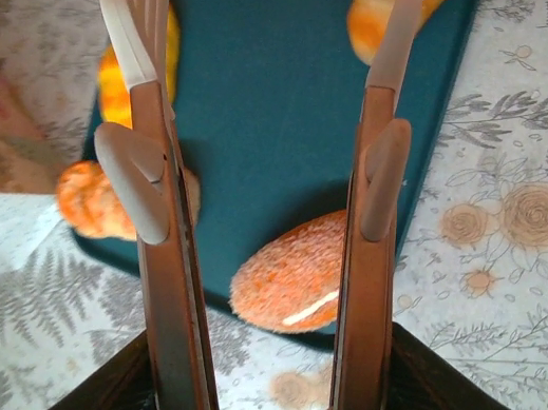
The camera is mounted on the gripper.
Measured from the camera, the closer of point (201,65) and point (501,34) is point (501,34).
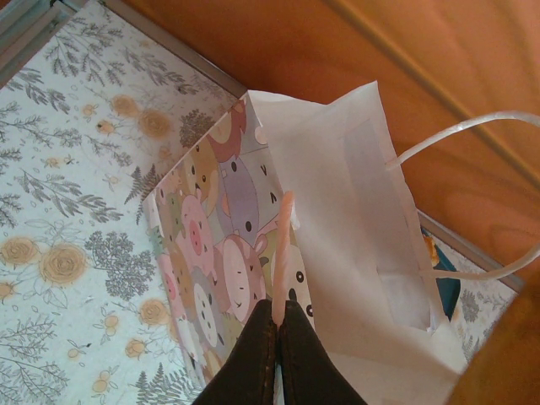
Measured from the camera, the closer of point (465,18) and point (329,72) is point (465,18).
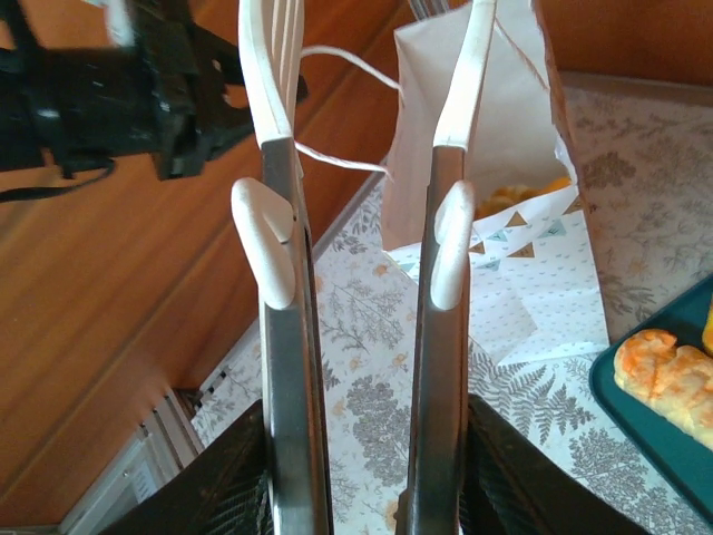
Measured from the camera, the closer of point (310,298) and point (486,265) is point (310,298).
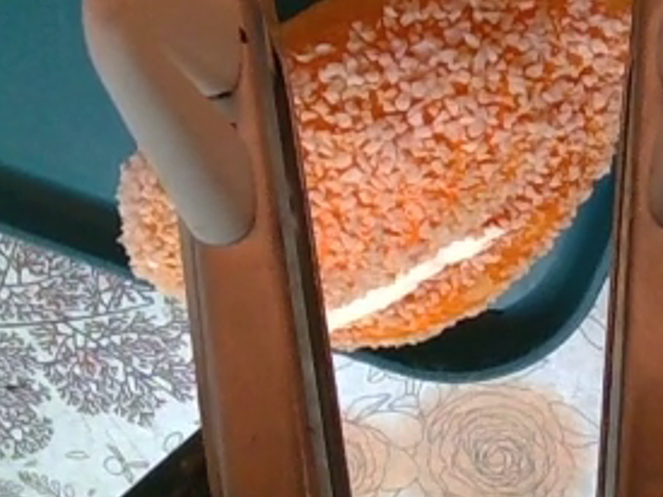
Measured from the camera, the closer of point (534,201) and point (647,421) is point (647,421).
